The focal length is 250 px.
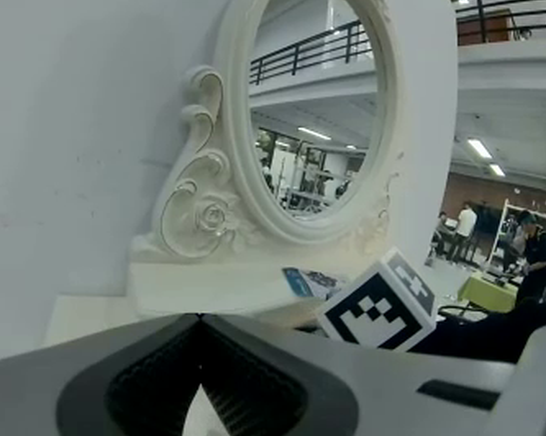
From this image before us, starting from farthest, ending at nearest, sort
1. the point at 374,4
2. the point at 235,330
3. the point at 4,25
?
1. the point at 374,4
2. the point at 4,25
3. the point at 235,330

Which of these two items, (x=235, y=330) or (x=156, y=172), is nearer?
(x=235, y=330)

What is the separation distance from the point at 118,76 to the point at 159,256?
0.307m

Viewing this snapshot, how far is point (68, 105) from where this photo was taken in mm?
266

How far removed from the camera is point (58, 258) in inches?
12.53

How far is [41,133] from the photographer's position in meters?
0.254

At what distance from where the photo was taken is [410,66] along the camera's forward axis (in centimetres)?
67.5

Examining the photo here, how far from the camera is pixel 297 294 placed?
42.8 cm

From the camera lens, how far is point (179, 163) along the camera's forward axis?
14.21 inches

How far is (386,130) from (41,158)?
78.2 centimetres

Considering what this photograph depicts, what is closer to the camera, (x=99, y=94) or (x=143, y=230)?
(x=99, y=94)

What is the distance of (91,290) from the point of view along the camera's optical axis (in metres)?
0.361

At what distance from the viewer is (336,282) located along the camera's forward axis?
50.6cm

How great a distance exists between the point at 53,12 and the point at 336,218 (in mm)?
703

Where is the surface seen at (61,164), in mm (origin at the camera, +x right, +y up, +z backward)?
(-325, 79, -286)

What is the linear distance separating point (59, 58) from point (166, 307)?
0.407m

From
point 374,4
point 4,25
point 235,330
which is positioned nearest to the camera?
point 235,330

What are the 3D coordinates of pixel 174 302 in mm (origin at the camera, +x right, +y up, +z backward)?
(-125, -115, -303)

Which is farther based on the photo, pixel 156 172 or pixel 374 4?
pixel 374 4

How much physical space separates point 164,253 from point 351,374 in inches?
14.60

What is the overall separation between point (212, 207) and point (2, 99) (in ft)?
1.269

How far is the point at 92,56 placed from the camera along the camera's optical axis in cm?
26.3

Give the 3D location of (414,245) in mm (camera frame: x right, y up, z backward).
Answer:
(560, -112, -974)
